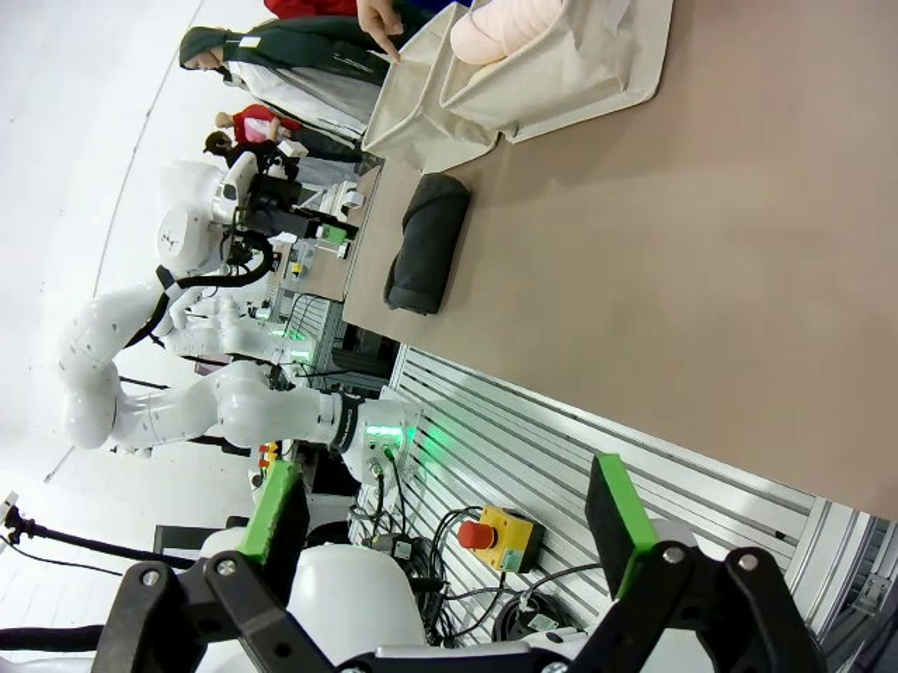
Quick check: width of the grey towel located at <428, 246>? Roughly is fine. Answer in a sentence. Width-wise, the grey towel located at <428, 246> comes in at 8 cm.
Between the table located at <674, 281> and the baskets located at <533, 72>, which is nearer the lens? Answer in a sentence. Looking at the baskets located at <533, 72> and the table located at <674, 281>, what sits nearer the lens is the table.
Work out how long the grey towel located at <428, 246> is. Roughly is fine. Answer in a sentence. The maximum extent of the grey towel located at <428, 246> is roughly 21 cm.
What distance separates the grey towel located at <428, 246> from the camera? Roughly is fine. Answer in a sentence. The distance from the camera to the grey towel located at <428, 246> is 72 cm.
